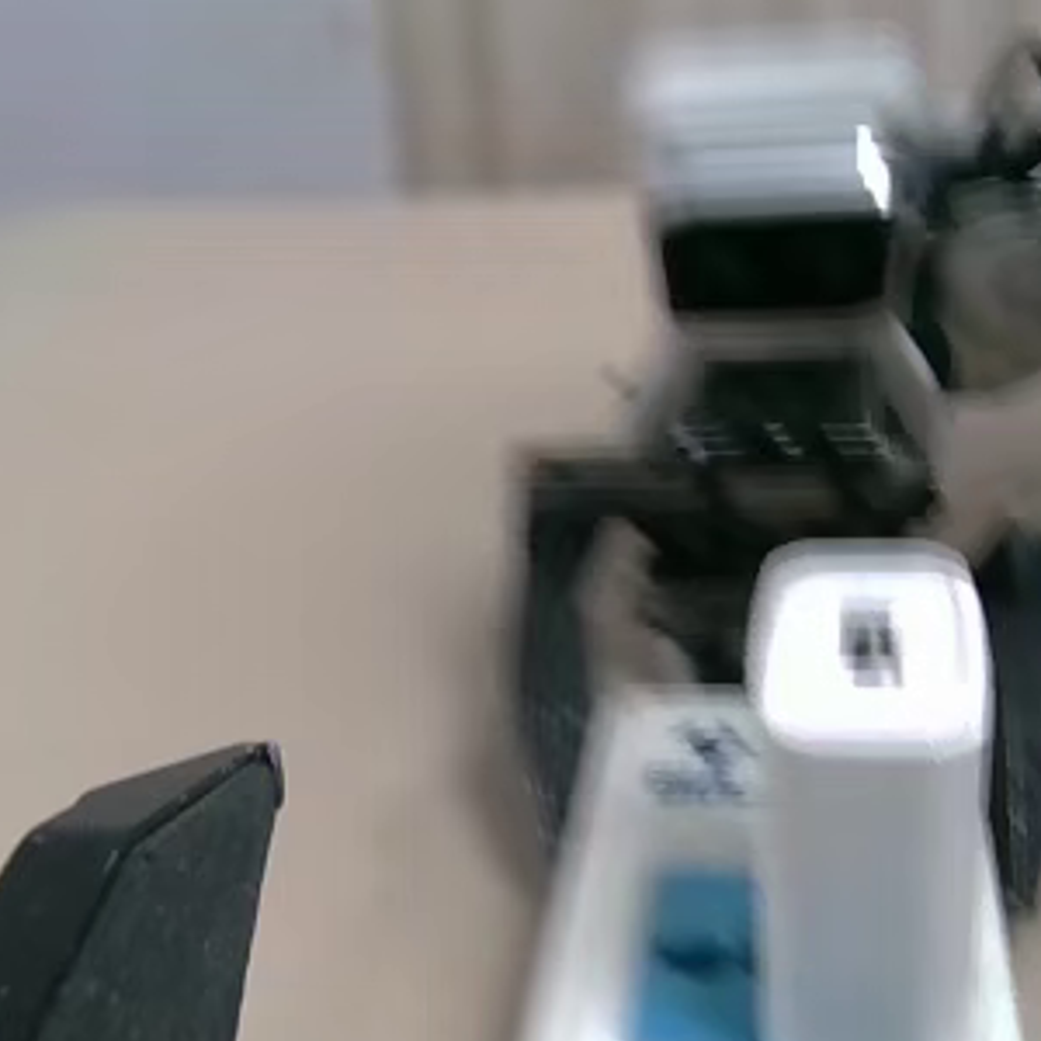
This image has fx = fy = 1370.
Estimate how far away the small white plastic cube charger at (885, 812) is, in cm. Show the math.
Real size ≈ 2.2 cm
Endpoints: (753, 815), (982, 811)
Size in pixels = √((982 − 753)² + (815 − 811)²) = 229 px
Distance = focal length × real size ÷ size in pixels = 1370 × 2.2 ÷ 229 = 13.2 cm
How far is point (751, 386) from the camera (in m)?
0.244
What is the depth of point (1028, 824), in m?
0.205
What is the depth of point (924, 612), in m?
0.146
